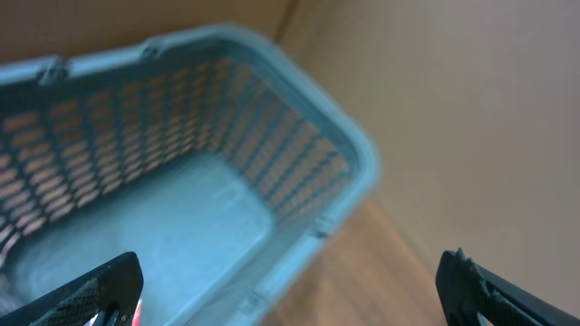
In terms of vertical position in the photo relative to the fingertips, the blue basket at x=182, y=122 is further up.
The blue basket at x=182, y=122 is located 0.440 m from the end effector's fingertips.
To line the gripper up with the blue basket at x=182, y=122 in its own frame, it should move 0.178 m left and 0.080 m down.
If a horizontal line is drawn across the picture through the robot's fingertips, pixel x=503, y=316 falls below it.
